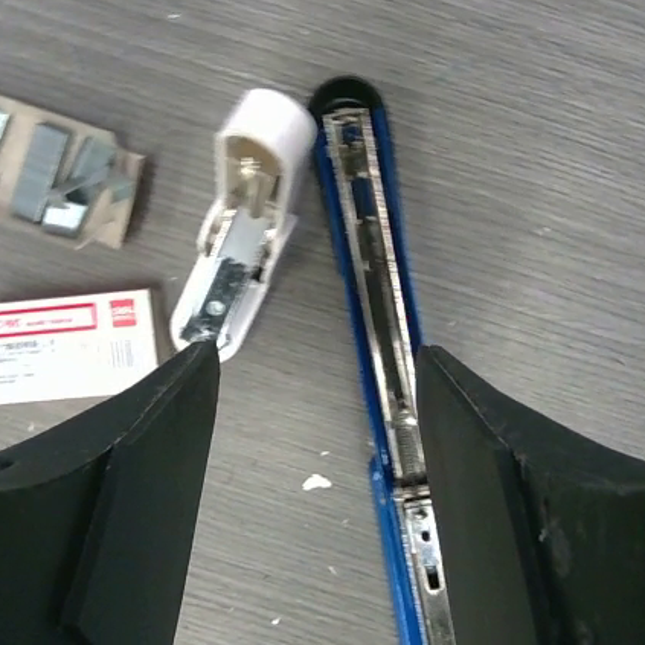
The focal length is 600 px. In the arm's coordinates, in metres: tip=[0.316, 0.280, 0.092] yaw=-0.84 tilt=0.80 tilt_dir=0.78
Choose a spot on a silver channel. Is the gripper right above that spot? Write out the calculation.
Silver channel: pixel (368, 234)
Where the gripper would land: (330, 317)
Gap right in the image: about 0.014 m
Gap up in the image: about 0.032 m
Image right, in the arm's axes = (cos(yaw), sin(yaw)) = (cos(-0.84), sin(-0.84)) = (0.667, -0.745)
Image up, in the arm's axes = (-sin(yaw), cos(yaw)) = (0.745, 0.667)
Move = gap right * image right + gap up * image up = 0.014 * (0.667, -0.745) + 0.032 * (0.745, 0.667) = (0.033, 0.011) m
Target = tip + move = (0.316, 0.280) + (0.033, 0.011) = (0.349, 0.291) m
Distance to move = sqrt(0.033^2 + 0.011^2) = 0.035 m
Lined up (within 0.02 m)? 0.035 >= 0.02, so no
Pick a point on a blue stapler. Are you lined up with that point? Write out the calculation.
Blue stapler: pixel (354, 150)
Where the gripper would land: (330, 317)
Gap right in the image: about 0.010 m
Gap up in the image: about 0.059 m
Image right, in the arm's axes = (cos(yaw), sin(yaw)) = (cos(-0.84), sin(-0.84)) = (0.667, -0.745)
Image up, in the arm's axes = (-sin(yaw), cos(yaw)) = (0.745, 0.667)
Move = gap right * image right + gap up * image up = 0.010 * (0.667, -0.745) + 0.059 * (0.745, 0.667) = (0.051, 0.032) m
Target = tip + move = (0.316, 0.280) + (0.051, 0.032) = (0.367, 0.312) m
Distance to move = sqrt(0.051^2 + 0.032^2) = 0.060 m
Lined up (within 0.02 m)? 0.060 >= 0.02, so no
